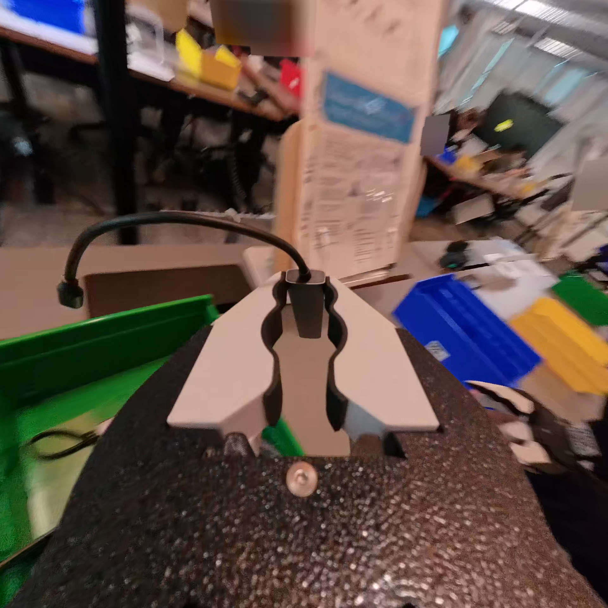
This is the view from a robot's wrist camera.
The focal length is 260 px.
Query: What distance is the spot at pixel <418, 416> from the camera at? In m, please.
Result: 0.066 metres.
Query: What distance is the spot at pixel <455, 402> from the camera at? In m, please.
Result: 0.069 metres.
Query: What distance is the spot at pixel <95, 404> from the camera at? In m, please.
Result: 0.291 metres.
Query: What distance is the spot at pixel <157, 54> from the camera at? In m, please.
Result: 1.193 metres.
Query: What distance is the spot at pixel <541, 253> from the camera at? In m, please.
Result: 1.068 metres.
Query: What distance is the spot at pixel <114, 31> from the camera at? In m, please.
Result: 0.401 metres.
